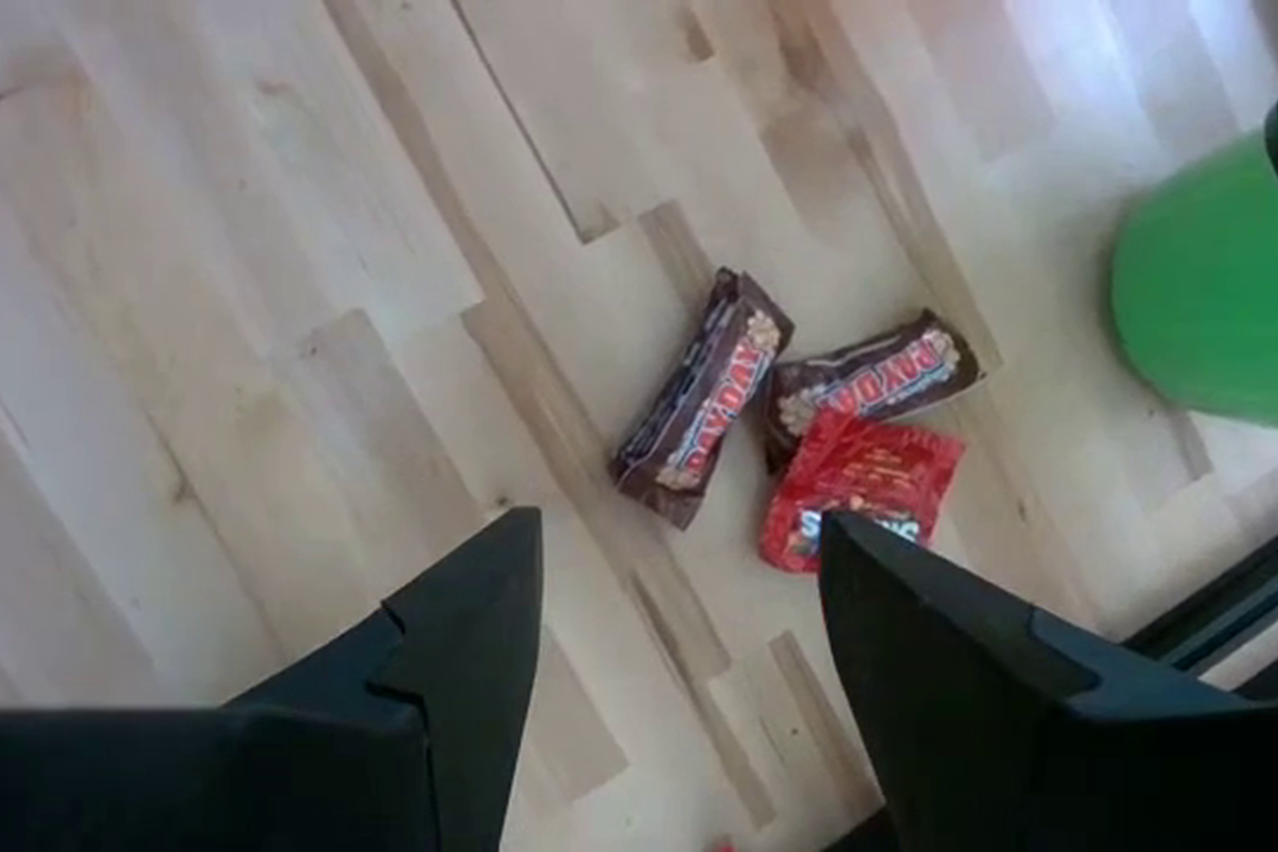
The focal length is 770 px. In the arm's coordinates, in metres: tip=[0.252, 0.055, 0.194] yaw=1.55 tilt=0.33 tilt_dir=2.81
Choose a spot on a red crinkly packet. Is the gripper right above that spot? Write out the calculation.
Red crinkly packet: pixel (872, 469)
Going straight down, the gripper lands at: (601, 445)
Gap right in the image: about 0.113 m
Gap up in the image: about -0.011 m
Image right, in the arm's axes = (cos(yaw), sin(yaw)) = (cos(1.55), sin(1.55)) = (0.021, 1.000)
Image up, in the arm's axes = (-sin(yaw), cos(yaw)) = (-1.000, 0.021)
Move = gap right * image right + gap up * image up = 0.113 * (0.021, 1.000) + (-0.011) * (-1.000, 0.021) = (0.013, 0.113) m
Target = tip + move = (0.252, 0.055) + (0.013, 0.113) = (0.265, 0.168) m
Length of the move = sqrt(0.013^2 + 0.113^2) = 0.114 m
Lined up (within 0.02 m)? 0.114 >= 0.02, so no
